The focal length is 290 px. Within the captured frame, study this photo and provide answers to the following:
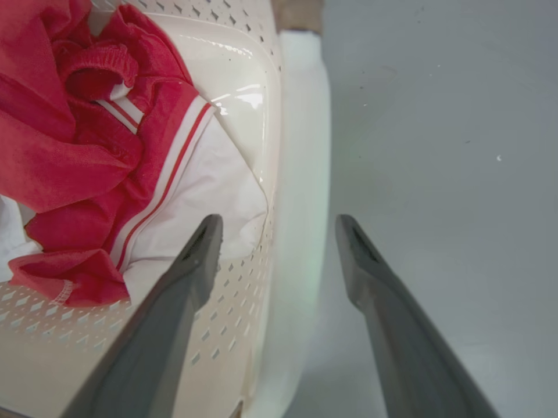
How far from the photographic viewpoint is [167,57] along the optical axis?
20.8 centimetres

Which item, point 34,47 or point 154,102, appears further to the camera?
point 154,102

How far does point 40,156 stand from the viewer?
0.547 ft

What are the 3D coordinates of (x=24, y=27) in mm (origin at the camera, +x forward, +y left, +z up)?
(147, 140, 100)

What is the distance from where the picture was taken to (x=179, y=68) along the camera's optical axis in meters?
0.216

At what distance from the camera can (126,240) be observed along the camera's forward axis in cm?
23.1

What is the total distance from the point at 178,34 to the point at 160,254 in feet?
0.566

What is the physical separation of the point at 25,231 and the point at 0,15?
0.130m

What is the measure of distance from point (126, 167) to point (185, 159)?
4.4 cm

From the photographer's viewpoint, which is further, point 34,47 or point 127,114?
point 127,114

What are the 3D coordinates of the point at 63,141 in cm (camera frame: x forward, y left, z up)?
(17.7, 13.8, 4.3)

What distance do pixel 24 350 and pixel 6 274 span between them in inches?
2.24

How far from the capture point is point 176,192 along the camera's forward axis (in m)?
0.238

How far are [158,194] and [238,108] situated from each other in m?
0.095

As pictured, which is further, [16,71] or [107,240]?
[107,240]

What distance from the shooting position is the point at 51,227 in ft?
0.653

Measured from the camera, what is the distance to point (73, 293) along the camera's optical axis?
204 mm

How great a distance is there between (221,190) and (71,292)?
0.436 feet

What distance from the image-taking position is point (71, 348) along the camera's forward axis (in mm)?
178

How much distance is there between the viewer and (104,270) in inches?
8.57

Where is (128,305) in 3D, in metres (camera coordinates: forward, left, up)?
(0.216, 0.115, -0.073)
